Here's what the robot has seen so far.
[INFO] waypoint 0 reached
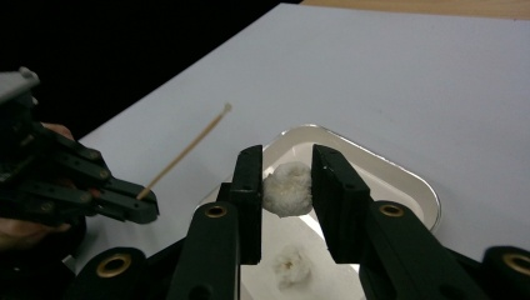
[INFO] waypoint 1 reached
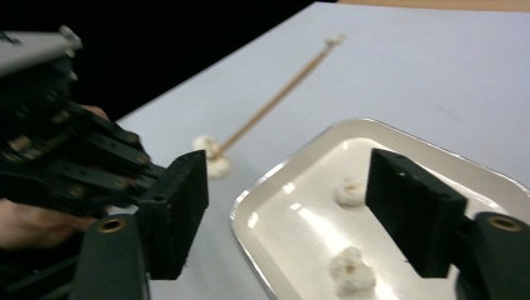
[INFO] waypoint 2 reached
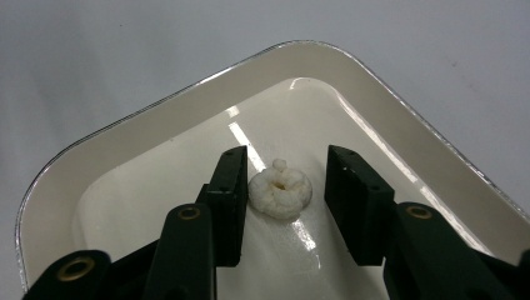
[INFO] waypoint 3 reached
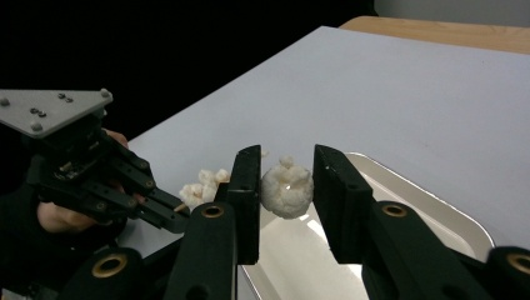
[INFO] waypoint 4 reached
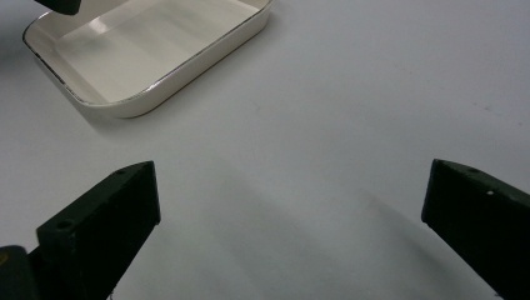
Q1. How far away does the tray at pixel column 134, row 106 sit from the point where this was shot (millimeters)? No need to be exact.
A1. ~150 millimeters.

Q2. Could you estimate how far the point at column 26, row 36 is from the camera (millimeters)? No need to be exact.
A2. ~198 millimeters.

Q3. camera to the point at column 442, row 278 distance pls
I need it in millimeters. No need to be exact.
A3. ~97 millimeters.

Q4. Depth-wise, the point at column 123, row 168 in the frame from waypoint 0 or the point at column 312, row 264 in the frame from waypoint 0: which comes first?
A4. The point at column 312, row 264 in the frame from waypoint 0.

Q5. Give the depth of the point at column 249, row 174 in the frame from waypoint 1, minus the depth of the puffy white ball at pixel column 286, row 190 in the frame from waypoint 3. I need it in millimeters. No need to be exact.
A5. 183 millimeters.

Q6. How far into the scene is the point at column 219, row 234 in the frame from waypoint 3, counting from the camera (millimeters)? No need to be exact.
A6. ~61 millimeters.

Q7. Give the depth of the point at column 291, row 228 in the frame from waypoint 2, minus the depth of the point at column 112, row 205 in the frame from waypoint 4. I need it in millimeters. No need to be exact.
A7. 39 millimeters.

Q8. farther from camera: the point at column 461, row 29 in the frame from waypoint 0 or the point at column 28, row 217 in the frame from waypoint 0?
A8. The point at column 461, row 29 in the frame from waypoint 0.

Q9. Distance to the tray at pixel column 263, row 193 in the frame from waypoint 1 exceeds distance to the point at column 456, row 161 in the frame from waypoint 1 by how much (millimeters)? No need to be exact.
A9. ~50 millimeters.

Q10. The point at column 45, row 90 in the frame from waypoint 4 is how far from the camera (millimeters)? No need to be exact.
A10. ~189 millimeters.

